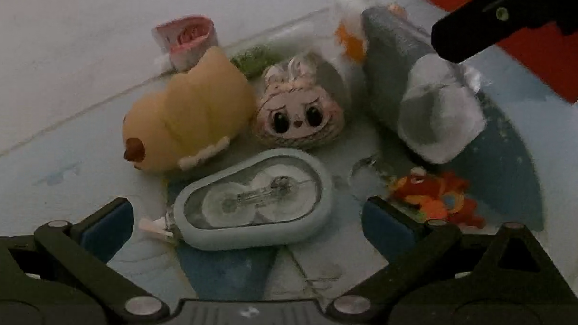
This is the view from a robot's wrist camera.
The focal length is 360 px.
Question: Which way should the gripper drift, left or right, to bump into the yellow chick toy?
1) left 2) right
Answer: 1) left

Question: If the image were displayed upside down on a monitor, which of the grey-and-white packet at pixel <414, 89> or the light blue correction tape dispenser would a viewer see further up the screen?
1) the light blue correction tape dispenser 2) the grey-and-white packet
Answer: 1) the light blue correction tape dispenser

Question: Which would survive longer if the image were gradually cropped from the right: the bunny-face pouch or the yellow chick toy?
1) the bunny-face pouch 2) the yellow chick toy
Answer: 2) the yellow chick toy

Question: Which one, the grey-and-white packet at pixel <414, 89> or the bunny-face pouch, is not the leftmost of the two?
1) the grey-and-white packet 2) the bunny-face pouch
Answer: 1) the grey-and-white packet

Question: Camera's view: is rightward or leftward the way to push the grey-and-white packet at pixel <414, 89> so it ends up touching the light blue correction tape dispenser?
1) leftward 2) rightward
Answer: 1) leftward

